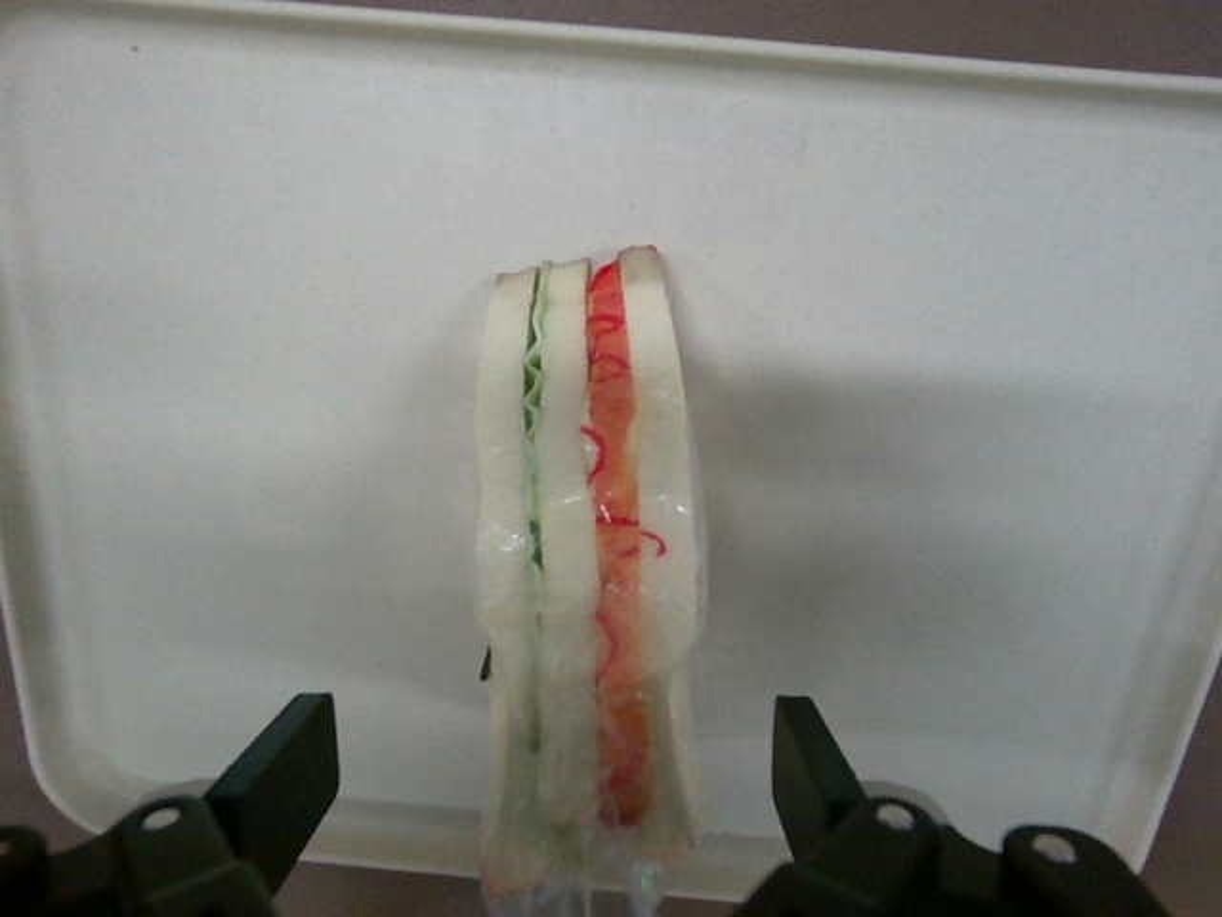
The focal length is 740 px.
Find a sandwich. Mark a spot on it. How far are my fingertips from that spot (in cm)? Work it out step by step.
Where the fingertips would meet: pixel (561, 706), depth ≈ 16.3 cm
Sandwich: pixel (583, 574), depth ≈ 15.5 cm
Ahead = object depth - fingertip depth = 15.5 - 16.3 = -0.8 cm
Right of the fingertips ≈ 0.5 cm
Down from the fingertips ≈ -3.0 cm
Total distance = √(ahead² + right² + down²) = √((-0.8)² + 0.5² + (-3.0)²) = 3.1 cm
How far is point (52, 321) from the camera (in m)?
0.218
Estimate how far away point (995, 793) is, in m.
0.253
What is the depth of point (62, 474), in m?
0.231
